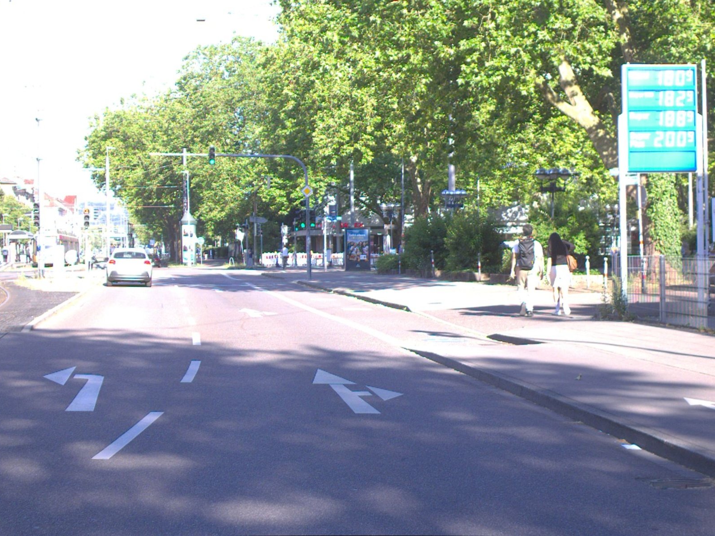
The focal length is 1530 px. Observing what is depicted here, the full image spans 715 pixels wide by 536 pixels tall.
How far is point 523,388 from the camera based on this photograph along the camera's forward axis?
1582cm

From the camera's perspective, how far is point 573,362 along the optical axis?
1708 cm

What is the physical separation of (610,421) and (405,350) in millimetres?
7902

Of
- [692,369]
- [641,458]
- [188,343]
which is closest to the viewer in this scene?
[641,458]

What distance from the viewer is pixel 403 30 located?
41354mm

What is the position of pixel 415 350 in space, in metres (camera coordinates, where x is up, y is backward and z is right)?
(-1.11, -20.55, 0.78)

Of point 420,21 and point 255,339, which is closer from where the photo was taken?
point 255,339

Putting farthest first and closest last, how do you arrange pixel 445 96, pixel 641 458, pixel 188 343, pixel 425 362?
1. pixel 445 96
2. pixel 188 343
3. pixel 425 362
4. pixel 641 458

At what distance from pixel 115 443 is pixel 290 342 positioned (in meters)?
10.7

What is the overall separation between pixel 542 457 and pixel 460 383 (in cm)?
539

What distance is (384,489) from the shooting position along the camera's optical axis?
30.1 feet

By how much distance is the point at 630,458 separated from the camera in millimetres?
10817

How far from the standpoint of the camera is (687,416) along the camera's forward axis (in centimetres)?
1222

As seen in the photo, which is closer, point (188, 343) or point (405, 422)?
point (405, 422)

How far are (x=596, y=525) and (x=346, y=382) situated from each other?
308 inches

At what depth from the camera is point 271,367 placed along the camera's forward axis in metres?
17.6

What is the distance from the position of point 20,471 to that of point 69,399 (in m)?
4.27

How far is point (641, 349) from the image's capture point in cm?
1860

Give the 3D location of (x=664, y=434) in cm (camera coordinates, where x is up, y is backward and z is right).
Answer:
(-124, -1152, 231)

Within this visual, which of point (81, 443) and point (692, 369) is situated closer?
point (81, 443)

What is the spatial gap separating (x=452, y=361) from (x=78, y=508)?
11024 millimetres

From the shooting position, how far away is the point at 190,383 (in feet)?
50.8

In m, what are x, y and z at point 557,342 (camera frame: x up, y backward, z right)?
(-0.97, -19.87, 2.60)
